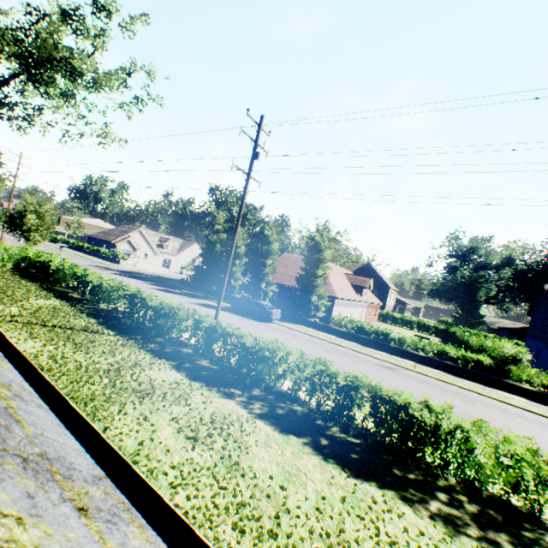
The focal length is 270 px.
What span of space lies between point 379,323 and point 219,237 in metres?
32.3

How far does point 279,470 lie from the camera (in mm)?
6312

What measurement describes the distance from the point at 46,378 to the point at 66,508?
153 centimetres

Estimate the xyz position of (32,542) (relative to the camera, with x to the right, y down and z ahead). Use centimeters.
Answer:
(-44, 49, 50)

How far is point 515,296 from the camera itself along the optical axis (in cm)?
5497

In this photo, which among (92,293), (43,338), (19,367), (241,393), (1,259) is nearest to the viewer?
(19,367)

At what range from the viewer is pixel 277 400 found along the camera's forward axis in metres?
9.83

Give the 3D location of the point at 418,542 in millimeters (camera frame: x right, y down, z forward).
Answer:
(2746, 5109, 5215)

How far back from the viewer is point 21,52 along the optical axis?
1634cm

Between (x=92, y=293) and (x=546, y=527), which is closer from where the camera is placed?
(x=546, y=527)

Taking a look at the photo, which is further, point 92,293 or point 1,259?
point 1,259

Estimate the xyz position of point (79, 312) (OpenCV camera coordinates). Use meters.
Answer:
(-10.39, 2.03, 14.61)

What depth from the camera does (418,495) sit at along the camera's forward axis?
6547mm

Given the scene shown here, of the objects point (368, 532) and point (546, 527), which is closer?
point (368, 532)

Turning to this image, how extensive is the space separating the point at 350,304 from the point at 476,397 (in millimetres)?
19574

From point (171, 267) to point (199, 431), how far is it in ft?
209

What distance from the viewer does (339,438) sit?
324 inches

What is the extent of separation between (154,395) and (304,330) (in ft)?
57.4

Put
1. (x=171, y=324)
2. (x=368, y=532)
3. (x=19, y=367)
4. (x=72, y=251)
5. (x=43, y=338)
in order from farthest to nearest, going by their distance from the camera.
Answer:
(x=72, y=251) > (x=171, y=324) > (x=43, y=338) > (x=368, y=532) > (x=19, y=367)

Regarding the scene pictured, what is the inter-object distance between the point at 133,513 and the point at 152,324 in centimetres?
1415

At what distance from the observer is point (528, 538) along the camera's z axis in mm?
5992

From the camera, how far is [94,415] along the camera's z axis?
6.71 meters

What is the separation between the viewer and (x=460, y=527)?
231 inches
